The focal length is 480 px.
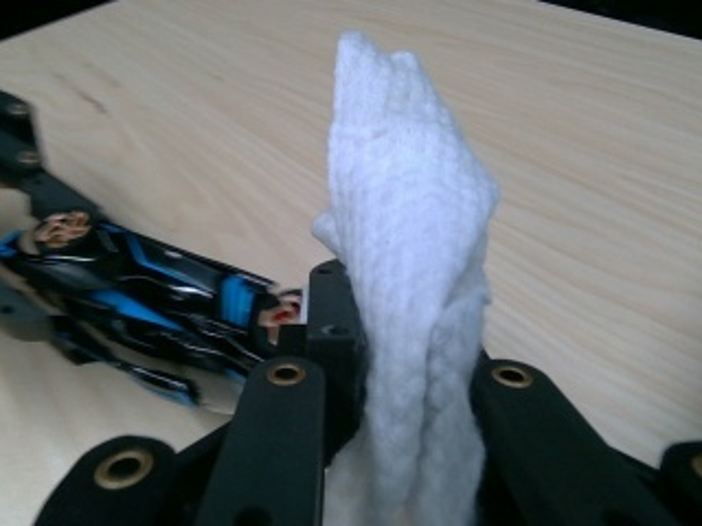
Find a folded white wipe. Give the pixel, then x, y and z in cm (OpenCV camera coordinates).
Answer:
(406, 220), at (0.9, -0.7, 8.2)

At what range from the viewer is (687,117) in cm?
27.5

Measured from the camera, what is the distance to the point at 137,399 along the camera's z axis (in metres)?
0.179

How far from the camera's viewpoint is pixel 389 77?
0.099 meters

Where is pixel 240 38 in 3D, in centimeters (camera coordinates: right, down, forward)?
(-9.1, -18.3, 38.2)

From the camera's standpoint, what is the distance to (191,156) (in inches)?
10.94

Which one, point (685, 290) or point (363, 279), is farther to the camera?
point (685, 290)

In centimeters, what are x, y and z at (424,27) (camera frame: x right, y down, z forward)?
(5.7, -18.3, 37.4)

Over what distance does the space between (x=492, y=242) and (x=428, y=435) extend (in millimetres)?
161

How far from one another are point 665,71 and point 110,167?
34.7 cm

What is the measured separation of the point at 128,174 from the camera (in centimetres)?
27.1

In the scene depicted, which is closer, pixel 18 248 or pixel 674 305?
pixel 18 248

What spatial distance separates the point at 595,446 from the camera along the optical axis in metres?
0.059

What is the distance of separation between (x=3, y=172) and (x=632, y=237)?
10.16 inches

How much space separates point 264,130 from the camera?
0.957ft

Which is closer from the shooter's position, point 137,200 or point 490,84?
point 137,200

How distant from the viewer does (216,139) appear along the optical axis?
0.944ft
